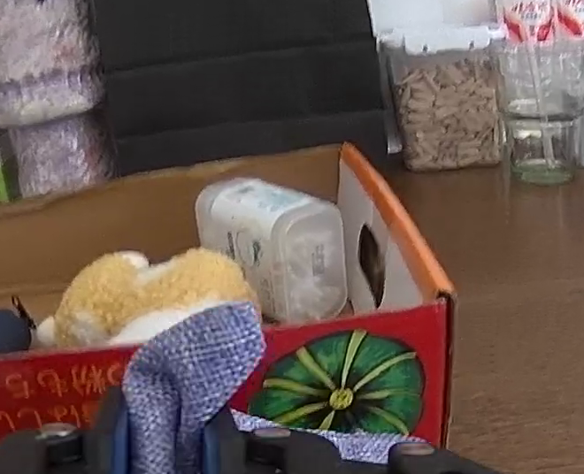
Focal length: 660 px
In camera coordinates, the spot at pixel column 91, row 470 has a depth of 0.090 metres.
Going straight from the spot at pixel column 555, row 245 to the spot at pixel column 215, row 407 covers 0.348 metres.
distance from the spot at pixel column 370, row 338 to the spot at pixel column 364, row 140 is roughly 0.401 metres
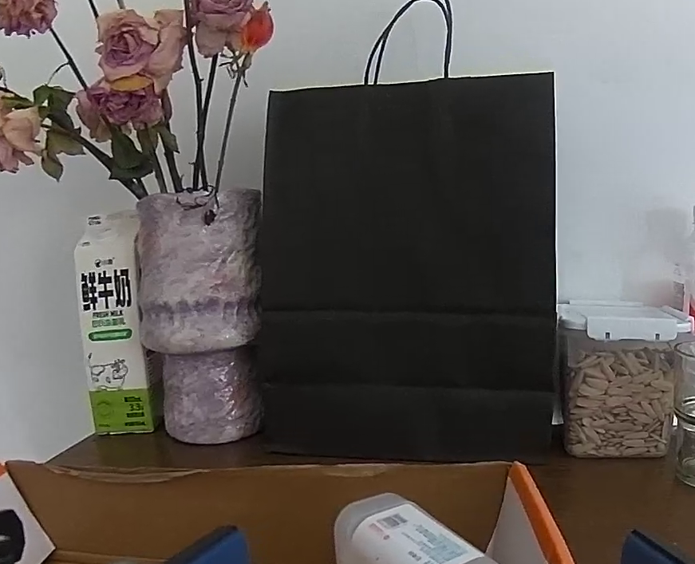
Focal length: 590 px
In camera coordinates, the spot at pixel column 56, row 427 has a depth of 0.749 metres.
Going straight from the spot at pixel column 56, row 427 to the spot at pixel column 647, row 368 covers 0.740 metres.
distance from the spot at pixel column 285, row 68 to the spot at pixel column 369, row 479 is roughly 0.457 metres
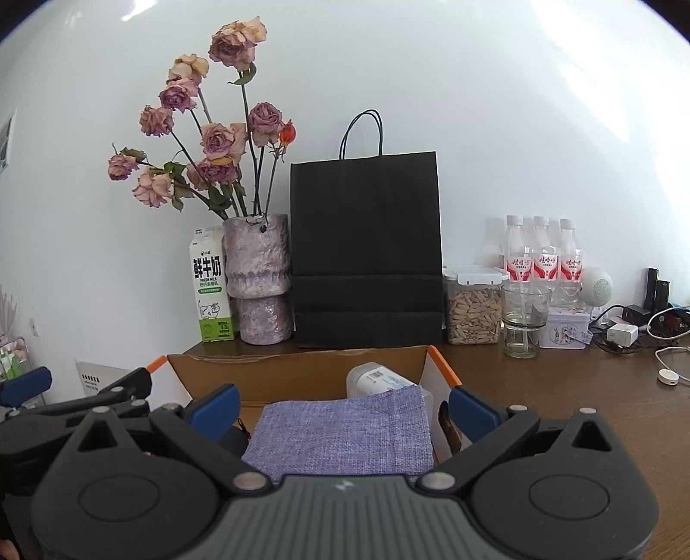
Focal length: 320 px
In camera coordinates, the spot at pixel column 299, row 135 has a depth of 0.582 metres.
Going straight from the spot at pixel column 334, row 408 to the spot at pixel column 614, row 220 covers 0.708 metres.
distance from the spot at pixel column 246, row 61 to the spot at pixel column 299, row 135 is roughly 0.258 metres
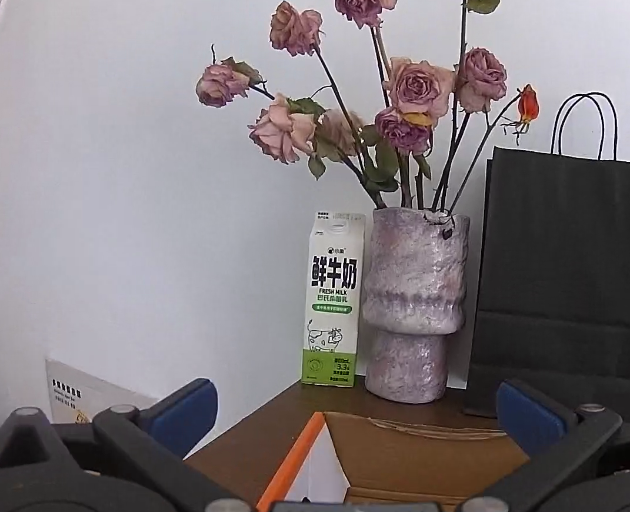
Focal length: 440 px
In camera coordinates, the spot at pixel column 78, row 410 has a depth of 0.935 metres.
Going straight from the spot at pixel column 46, row 309 to the spot at pixel column 39, row 97 covers 0.568 metres.
distance from the spot at pixel column 78, row 410 to the spot at pixel column 325, row 129 is roughly 0.909 metres
